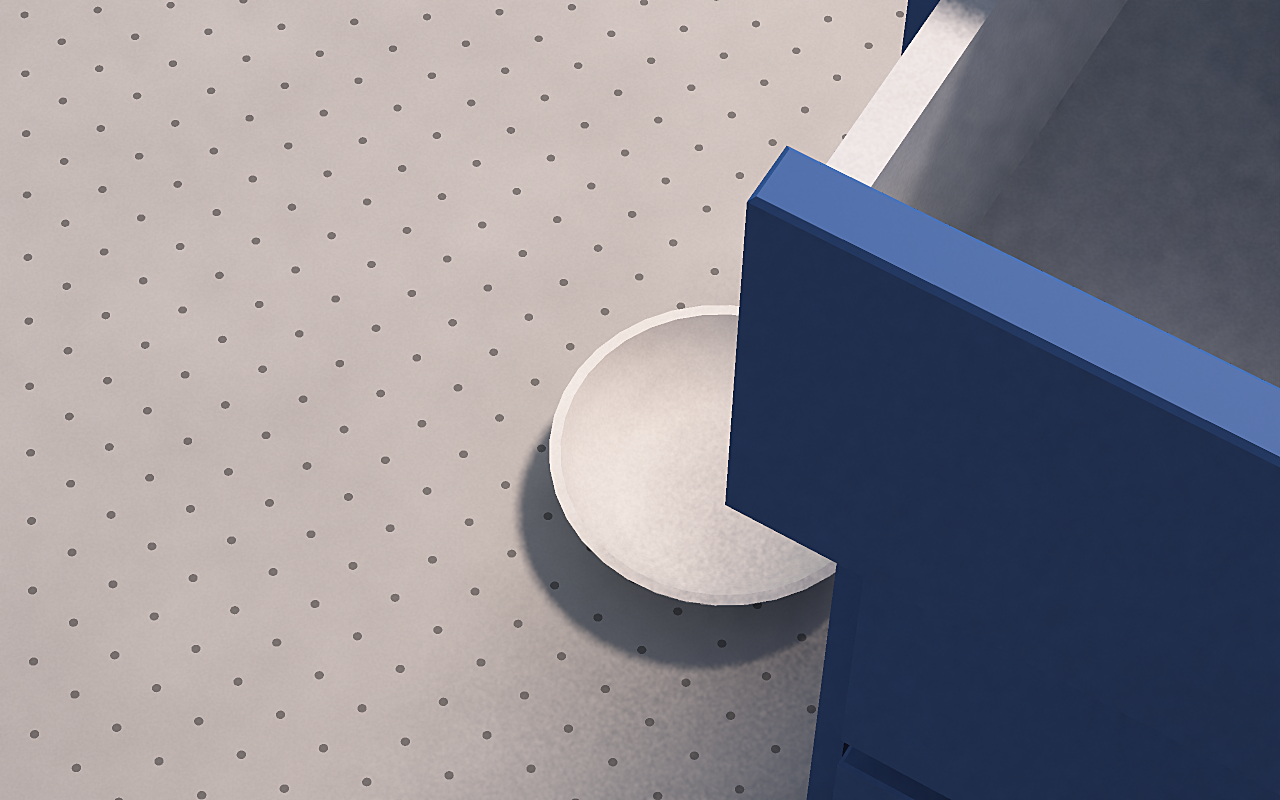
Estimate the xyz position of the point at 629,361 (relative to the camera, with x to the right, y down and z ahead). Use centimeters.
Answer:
(-0.3, -1.0, 100.5)

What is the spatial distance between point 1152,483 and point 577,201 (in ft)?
1.678

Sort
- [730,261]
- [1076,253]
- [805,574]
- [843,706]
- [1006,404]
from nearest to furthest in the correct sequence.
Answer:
1. [1006,404]
2. [1076,253]
3. [843,706]
4. [805,574]
5. [730,261]

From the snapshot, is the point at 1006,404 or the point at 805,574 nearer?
the point at 1006,404

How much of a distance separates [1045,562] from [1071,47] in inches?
4.56

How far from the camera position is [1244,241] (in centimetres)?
66.1

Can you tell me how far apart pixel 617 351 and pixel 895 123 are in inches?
16.64

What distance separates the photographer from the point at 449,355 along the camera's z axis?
1.024 metres

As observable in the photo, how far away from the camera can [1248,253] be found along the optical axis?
0.659 metres

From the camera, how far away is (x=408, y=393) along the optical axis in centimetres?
101.8

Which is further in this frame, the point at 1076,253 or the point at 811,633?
the point at 811,633

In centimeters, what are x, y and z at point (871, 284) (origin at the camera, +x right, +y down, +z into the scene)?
(3.4, -1.7, 55.3)

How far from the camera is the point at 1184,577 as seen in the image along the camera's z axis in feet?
1.868

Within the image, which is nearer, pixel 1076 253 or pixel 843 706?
pixel 1076 253

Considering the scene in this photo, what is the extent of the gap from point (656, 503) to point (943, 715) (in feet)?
0.679

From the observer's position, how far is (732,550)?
989mm

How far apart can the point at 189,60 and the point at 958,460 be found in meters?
0.538

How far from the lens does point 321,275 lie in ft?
3.403

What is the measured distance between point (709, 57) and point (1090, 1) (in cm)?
42.5

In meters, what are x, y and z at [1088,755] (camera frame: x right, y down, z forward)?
(0.094, 0.075, 0.781)

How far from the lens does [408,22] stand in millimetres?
1083

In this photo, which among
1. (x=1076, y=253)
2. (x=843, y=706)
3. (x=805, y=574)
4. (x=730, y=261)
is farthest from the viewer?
(x=730, y=261)

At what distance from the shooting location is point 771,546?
0.990 meters
